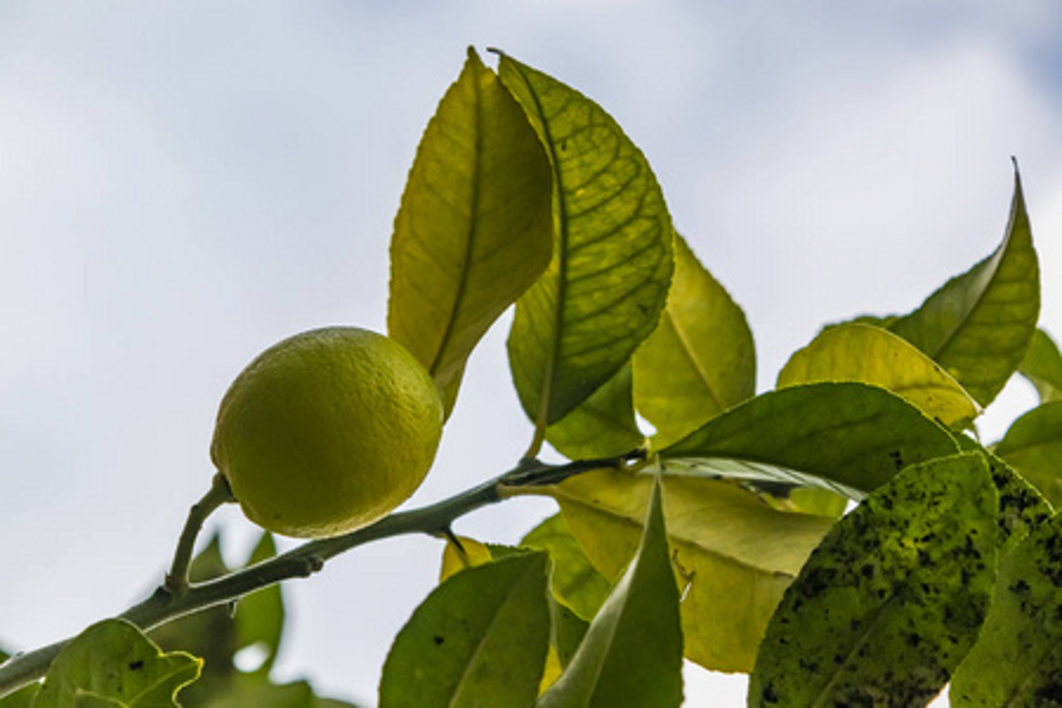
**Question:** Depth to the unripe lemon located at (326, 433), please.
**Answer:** 18.6 inches

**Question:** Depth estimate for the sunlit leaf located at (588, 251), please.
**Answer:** 20.7 inches

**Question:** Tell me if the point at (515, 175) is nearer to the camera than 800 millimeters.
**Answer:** Yes

